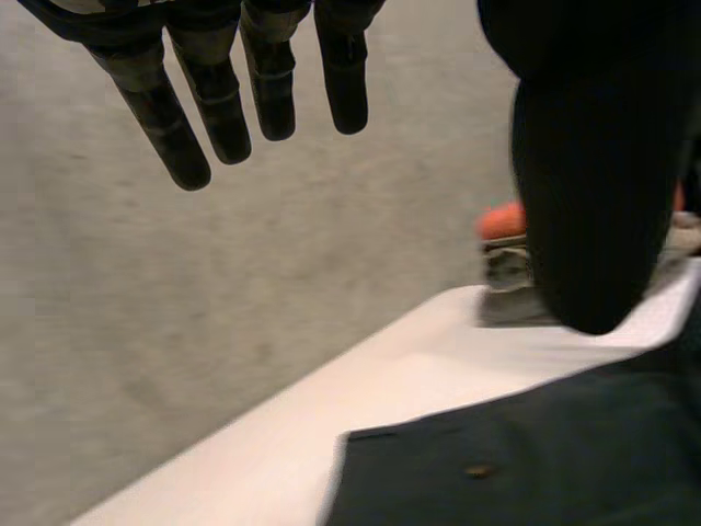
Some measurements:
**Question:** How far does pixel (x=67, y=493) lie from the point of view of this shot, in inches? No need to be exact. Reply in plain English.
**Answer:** Relative to the camera, pixel (x=67, y=493) sits at a depth of 20 in.

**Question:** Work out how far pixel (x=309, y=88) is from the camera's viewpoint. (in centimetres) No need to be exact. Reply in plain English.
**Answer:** From the viewpoint of this photo, pixel (x=309, y=88) is 80 cm away.

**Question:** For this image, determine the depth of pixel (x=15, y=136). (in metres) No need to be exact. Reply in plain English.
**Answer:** In this image, the depth of pixel (x=15, y=136) is roughly 0.53 m.

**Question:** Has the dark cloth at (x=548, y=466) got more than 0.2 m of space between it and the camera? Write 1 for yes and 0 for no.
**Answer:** 1

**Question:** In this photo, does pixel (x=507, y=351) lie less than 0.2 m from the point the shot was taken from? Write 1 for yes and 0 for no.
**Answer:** 0

